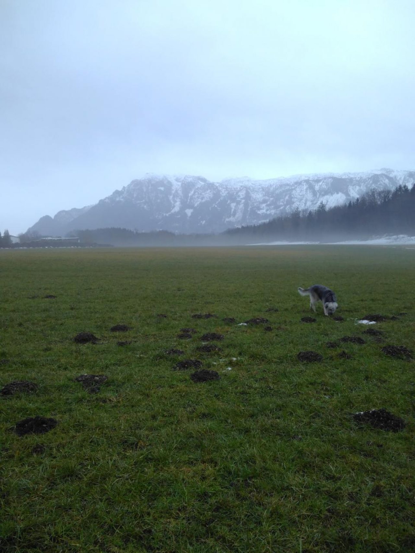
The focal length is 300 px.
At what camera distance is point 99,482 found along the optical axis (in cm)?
445

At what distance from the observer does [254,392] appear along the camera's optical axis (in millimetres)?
7133

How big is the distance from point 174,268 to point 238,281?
13976mm

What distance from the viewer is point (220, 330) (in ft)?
39.7

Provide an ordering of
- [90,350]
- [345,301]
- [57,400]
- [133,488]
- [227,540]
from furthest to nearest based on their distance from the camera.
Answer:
[345,301] → [90,350] → [57,400] → [133,488] → [227,540]

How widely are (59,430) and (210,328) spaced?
745 centimetres

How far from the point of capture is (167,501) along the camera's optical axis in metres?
4.15

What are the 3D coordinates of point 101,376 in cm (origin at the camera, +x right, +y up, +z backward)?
(-276, -260, -782)

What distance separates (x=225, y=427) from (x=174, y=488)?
1.65 m

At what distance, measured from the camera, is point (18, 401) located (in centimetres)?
660

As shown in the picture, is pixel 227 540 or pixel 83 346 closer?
pixel 227 540

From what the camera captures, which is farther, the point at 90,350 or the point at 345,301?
the point at 345,301

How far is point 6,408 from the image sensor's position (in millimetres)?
6289

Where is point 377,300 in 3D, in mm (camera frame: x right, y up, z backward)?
(9775, -1398, -17312)

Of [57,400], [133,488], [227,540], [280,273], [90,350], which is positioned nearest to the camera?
[227,540]

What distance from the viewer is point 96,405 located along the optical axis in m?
6.56

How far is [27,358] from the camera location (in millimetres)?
9062

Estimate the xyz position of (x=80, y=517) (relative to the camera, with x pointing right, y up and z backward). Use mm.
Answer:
(-1650, -3141, -3916)

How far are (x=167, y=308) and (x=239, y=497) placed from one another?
12057 millimetres

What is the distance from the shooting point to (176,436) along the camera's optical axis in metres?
5.52

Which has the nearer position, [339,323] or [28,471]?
[28,471]

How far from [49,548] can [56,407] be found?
3.20 meters

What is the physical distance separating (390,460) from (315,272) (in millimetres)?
28220
